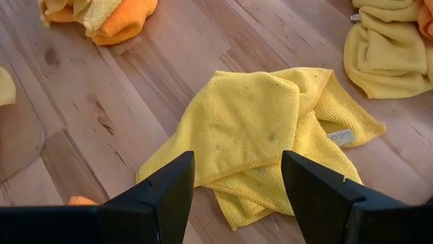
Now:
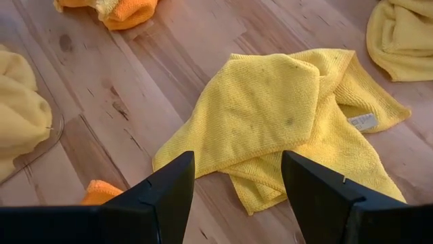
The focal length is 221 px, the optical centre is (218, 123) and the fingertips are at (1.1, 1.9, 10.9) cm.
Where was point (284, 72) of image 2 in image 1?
[266, 90]
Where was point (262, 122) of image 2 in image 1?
[246, 137]
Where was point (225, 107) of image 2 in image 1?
[209, 123]
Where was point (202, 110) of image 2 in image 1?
[187, 126]
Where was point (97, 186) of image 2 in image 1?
[78, 202]
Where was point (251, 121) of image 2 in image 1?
[234, 137]
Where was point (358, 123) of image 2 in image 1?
[337, 138]
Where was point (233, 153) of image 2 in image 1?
[217, 168]
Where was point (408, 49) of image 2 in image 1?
[381, 69]
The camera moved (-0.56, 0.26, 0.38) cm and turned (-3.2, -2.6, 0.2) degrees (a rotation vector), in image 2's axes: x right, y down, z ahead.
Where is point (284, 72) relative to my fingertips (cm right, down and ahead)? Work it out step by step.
In image 1: (266, 90)
Lens distortion: small
Corrected for the turn = (266, 90) rotated by (3.2, 2.6, -0.2) degrees = (277, 77)
Disparity in x = 277 - 284 = -7 px, too small to triangulate
Depth by eye ~ 19.9 cm
Right of the camera = (x - centre x) * depth / focal length = (284 - 218) * 19.9 / 221 = 5.9 cm
Down from the camera = (y - centre y) * depth / focal length = (72 - 123) * 19.9 / 221 = -4.6 cm
From the fingertips = (right, down, depth) - fingertips = (5.9, -4.6, 19.9) - (1.1, 1.9, 10.9) = (4.8, -6.5, 9.0) cm
Between the fingers? no
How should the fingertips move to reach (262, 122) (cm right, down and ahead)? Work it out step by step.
In image 1: (246, 137)
Lens distortion: small
Corrected for the turn = (246, 137) rotated by (3.2, 2.6, -0.2) degrees = (256, 125)
Disparity in x = 256 - 262 = -6 px, too small to triangulate
Depth by eye ~ 20.8 cm
Right of the camera = (x - centre x) * depth / focal length = (262 - 218) * 20.8 / 221 = 4.1 cm
Down from the camera = (y - centre y) * depth / focal length = (122 - 123) * 20.8 / 221 = -0.1 cm
From the fingertips = (right, down, depth) - fingertips = (4.1, -0.1, 20.8) - (1.1, 1.9, 10.9) = (3.0, -2.0, 9.9) cm
Between the fingers? no
